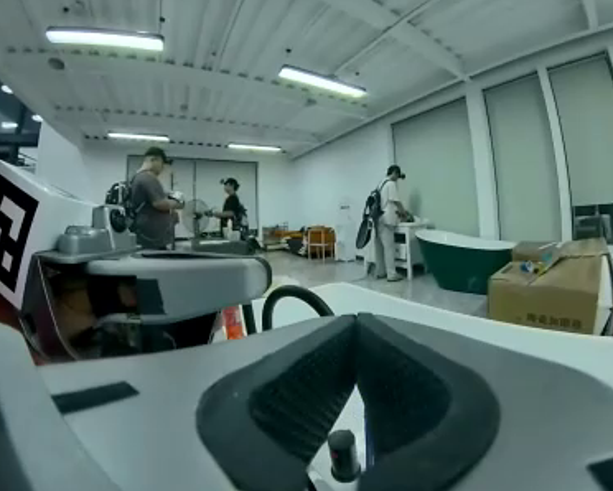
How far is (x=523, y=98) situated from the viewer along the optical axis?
2.034 meters

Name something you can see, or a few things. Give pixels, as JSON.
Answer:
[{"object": "black knob", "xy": [343, 452]}]

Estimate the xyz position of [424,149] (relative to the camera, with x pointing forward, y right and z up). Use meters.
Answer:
(3.613, 1.951, 1.578)

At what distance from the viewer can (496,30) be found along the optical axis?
1599 millimetres

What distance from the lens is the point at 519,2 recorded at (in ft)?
3.635

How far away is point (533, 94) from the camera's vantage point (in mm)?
1908

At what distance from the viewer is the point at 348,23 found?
200.9 centimetres

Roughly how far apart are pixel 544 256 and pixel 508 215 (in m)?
1.257

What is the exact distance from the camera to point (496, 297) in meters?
1.501

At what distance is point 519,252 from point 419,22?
2668 millimetres

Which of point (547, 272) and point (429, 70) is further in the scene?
point (429, 70)

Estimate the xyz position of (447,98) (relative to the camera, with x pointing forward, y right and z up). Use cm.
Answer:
(296.7, 213.1, 223.2)

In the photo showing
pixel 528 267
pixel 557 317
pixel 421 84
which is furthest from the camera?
pixel 421 84

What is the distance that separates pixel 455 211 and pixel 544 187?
1.345 metres

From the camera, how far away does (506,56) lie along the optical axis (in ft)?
6.056

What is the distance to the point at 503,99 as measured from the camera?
228.5cm

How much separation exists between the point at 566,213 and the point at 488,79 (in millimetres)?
2099

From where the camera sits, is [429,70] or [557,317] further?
[429,70]
